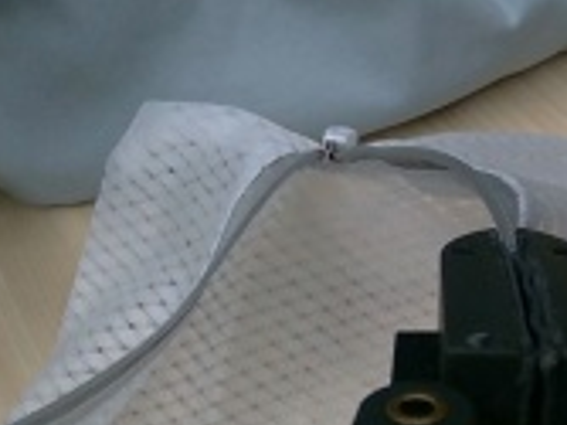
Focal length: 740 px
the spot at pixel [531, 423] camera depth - 7 cm
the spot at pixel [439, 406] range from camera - 7 cm
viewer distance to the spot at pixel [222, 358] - 21 cm
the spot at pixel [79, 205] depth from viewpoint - 29 cm
